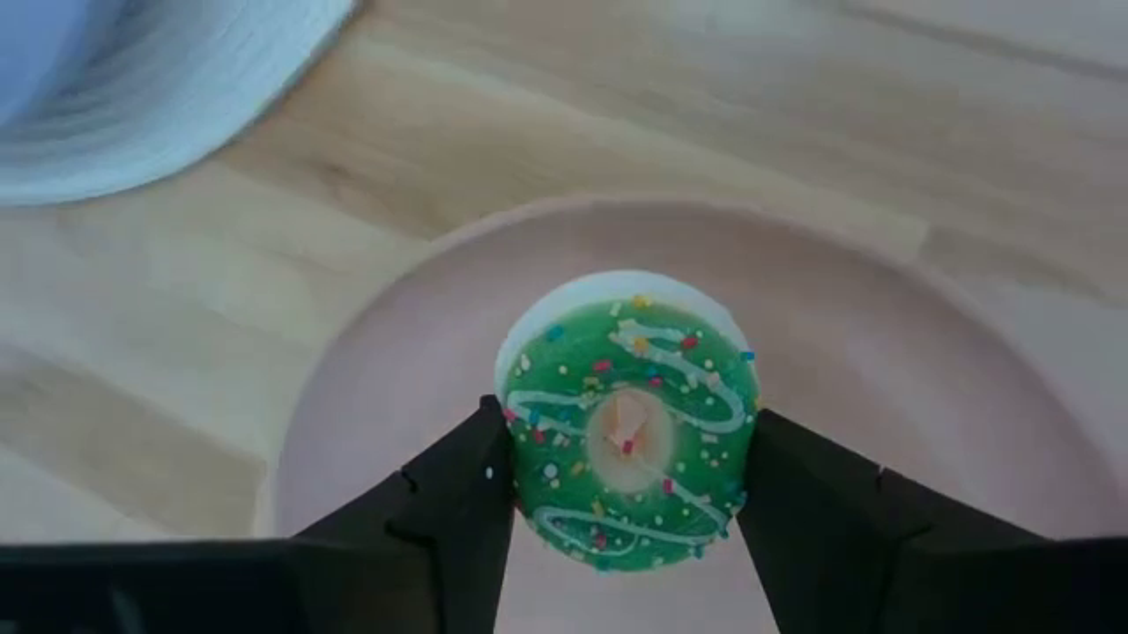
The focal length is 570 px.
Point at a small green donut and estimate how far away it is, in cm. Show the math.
Location: (624, 372)
Edges: (605, 274), (662, 564)
Apparent span = √((662 − 605)² + (564 − 274)²) = 296 px
Physical span ≈ 4.9 cm
Distance from the camera = focal length × physical span ÷ apparent span = 570 × 4.9 ÷ 296 = 9.4 cm
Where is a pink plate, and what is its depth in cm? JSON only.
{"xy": [887, 370], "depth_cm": 11.3}
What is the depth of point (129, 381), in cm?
19.1
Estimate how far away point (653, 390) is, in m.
0.09
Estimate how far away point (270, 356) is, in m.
0.17
